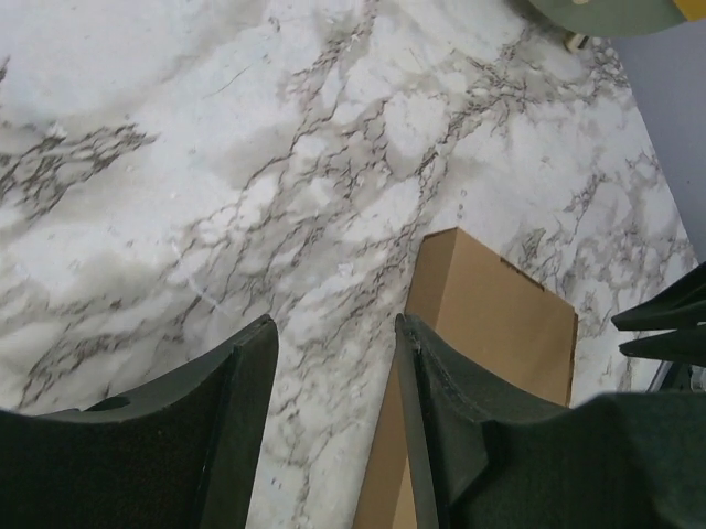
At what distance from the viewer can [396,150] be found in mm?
283

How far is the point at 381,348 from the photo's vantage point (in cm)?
25.2

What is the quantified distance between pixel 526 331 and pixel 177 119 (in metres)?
0.238

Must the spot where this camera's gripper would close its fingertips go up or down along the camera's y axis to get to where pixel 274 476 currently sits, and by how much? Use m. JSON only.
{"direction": "down", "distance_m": 0.080}

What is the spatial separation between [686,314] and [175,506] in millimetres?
294

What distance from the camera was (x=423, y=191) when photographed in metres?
0.291

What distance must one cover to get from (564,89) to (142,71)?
0.391 m

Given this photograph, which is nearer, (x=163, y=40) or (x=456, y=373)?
(x=456, y=373)

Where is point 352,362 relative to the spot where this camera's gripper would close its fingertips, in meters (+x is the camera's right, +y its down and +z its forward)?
(0.005, 0.032, 0.091)

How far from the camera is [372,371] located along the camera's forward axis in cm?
24.6

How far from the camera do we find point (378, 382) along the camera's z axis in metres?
0.248

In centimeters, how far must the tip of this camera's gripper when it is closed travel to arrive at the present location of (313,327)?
8.3

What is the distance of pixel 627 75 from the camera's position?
21.14 inches

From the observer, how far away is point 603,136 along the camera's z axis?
1.515 feet

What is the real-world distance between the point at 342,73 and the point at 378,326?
0.515 ft

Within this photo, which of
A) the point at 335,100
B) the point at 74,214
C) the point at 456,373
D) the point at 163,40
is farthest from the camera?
the point at 335,100

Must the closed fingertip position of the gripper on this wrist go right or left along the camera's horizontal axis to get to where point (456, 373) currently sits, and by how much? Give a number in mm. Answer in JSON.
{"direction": "right", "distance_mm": 28}

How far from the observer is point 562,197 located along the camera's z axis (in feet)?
1.285

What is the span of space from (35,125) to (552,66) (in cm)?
42.8

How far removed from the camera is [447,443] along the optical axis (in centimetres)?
7.2

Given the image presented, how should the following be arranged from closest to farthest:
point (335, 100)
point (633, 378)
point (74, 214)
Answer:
point (74, 214), point (335, 100), point (633, 378)

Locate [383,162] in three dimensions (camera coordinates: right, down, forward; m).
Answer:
(0.017, -0.068, 0.275)

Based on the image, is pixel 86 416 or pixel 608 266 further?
pixel 608 266

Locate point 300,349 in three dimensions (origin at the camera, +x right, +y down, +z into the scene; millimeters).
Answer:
(-29, 41, 223)

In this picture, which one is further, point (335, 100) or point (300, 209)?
point (335, 100)

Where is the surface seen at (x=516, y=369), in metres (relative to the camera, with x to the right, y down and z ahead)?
(0.100, 0.062, 0.270)

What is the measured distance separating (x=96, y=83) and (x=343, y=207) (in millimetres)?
132
